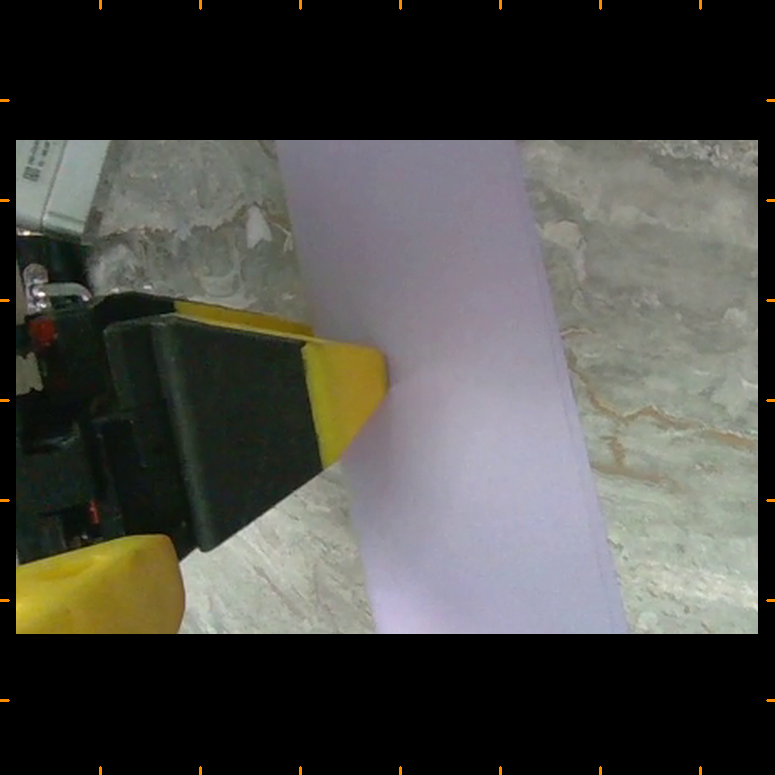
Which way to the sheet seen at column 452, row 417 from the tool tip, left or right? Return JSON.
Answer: {"estimate": "left"}
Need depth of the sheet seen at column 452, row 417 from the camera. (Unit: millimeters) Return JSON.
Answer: {"estimate_mm": 211}
